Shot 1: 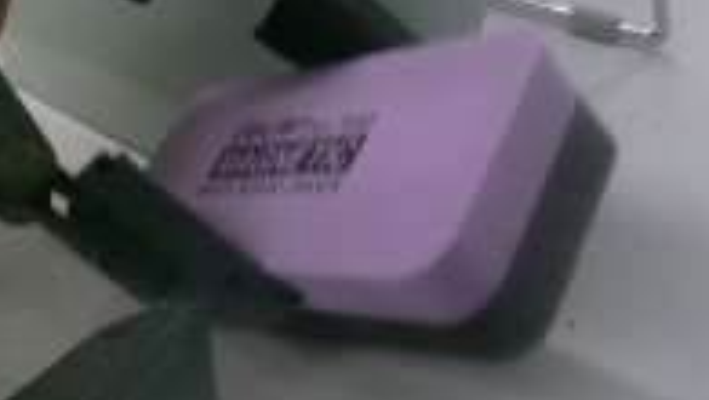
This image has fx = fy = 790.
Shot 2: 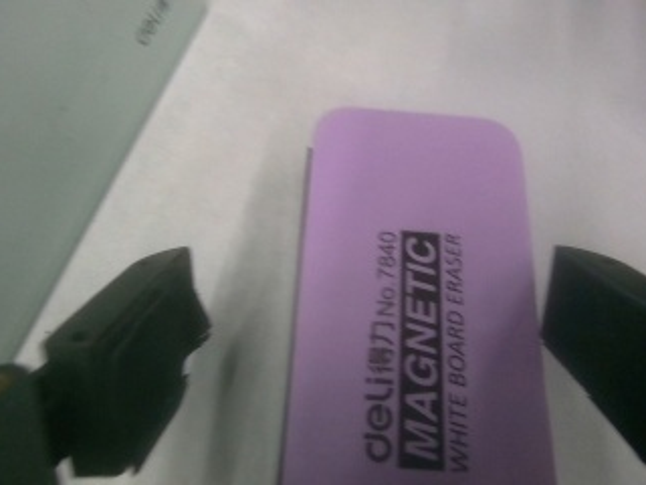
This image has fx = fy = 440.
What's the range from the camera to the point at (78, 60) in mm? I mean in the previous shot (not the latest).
280 millimetres

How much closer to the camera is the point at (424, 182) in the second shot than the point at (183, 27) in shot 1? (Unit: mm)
131 millimetres

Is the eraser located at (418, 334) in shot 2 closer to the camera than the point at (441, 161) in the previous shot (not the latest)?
yes

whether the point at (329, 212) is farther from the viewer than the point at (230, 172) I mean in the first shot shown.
no

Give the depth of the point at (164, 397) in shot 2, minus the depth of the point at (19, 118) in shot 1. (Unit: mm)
-57 millimetres

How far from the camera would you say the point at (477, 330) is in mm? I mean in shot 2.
89 millimetres

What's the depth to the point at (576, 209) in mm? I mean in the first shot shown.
124 millimetres

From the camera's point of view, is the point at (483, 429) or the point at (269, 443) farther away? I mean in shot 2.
the point at (269, 443)

